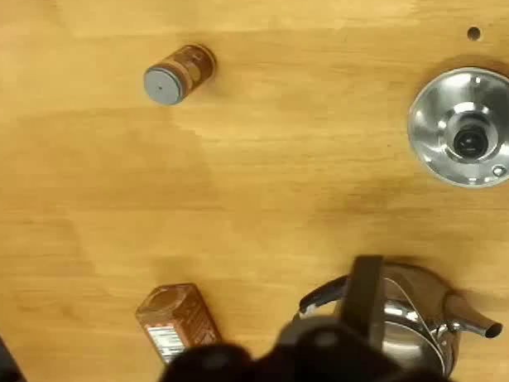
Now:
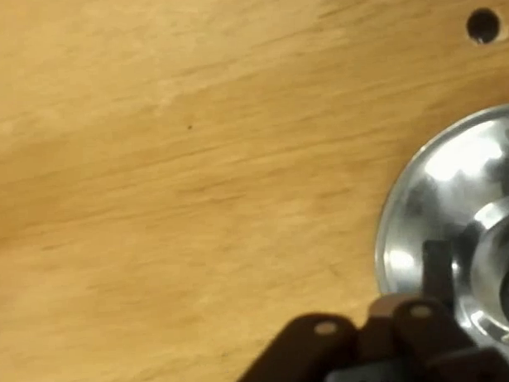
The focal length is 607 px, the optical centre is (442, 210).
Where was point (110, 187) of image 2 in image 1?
[304, 56]
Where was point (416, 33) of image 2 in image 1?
[447, 29]
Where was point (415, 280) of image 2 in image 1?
[423, 125]
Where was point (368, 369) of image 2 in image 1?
on the gripper
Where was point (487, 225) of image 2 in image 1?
[456, 112]
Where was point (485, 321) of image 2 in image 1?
[446, 148]
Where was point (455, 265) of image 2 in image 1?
[440, 124]
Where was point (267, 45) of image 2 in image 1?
[386, 17]
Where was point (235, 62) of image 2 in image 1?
[371, 20]
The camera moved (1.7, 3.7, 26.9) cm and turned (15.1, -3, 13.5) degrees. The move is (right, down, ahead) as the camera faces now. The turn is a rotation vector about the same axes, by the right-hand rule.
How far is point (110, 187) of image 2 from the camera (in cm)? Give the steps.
Match in image 1: (304, 56)
Lens distortion: small
Without the rotation = (304, 56) rotated by (-15.1, 3, -13.5) degrees = (327, 250)
Shift in x = 327 - 110 = 217 px
Pixels from centre = 327 - 442 = -115 px
Depth = (focal length * move right - pixels from centre * move ahead) / shift = (607 * 1.7 - (-115) * 26.9) / 217 = (1031.9 - (-3093.5)) / 217 = 4125.4 / 217 = 19.0 cm
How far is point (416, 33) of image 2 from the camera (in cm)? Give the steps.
Match in image 1: (447, 29)
Lens distortion: small
Without the rotation = (447, 29) rotated by (-15.1, 3, -13.5) degrees = (456, 193)
Shift in y = 193 - 33 = 160 px
Pixels from centre = 193 - 210 = -17 px
Depth = (focal length * move down - pixels from centre * move ahead) / shift = (607 * 3.7 - (-17) * 26.9) / 160 = (2245.9 - (-457.3)) / 160 = 2703.2 / 160 = 16.9 cm
